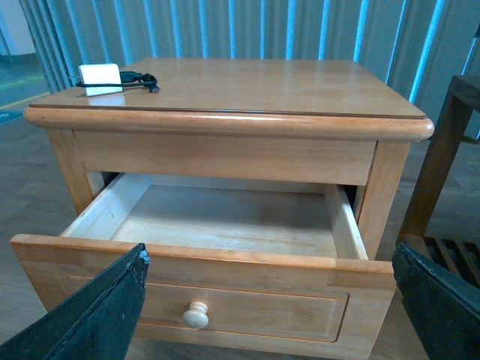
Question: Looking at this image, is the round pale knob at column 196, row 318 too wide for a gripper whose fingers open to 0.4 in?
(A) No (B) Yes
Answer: (B)

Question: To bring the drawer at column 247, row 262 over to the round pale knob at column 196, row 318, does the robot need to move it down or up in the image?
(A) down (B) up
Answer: (A)

